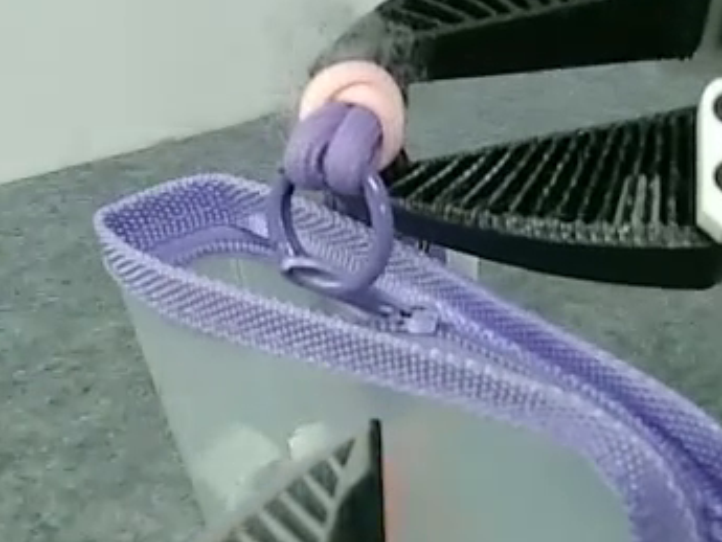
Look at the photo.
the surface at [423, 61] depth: 15.7 centimetres
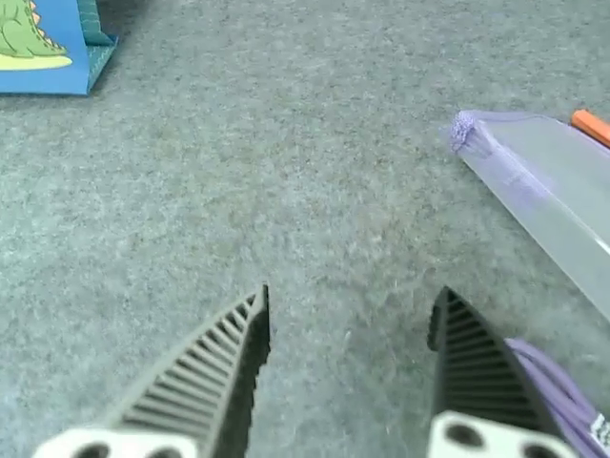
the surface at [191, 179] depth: 32.4 centimetres
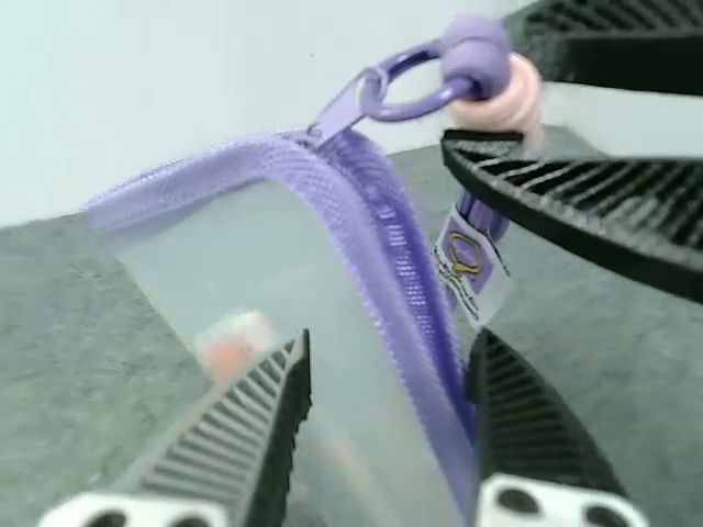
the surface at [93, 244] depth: 44.4 centimetres
